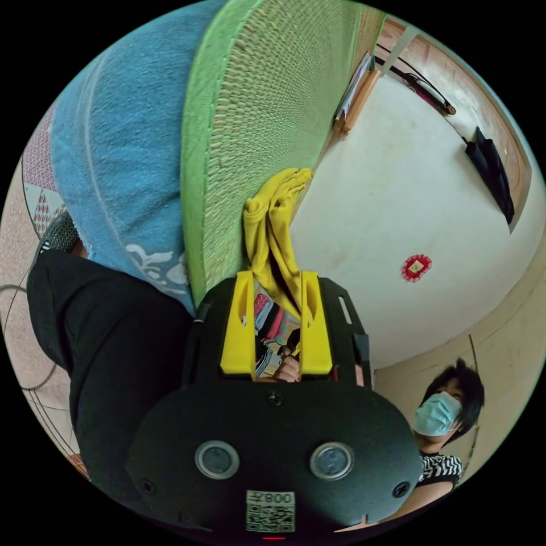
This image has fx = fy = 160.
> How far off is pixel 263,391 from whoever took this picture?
Looks like 1.9 in.
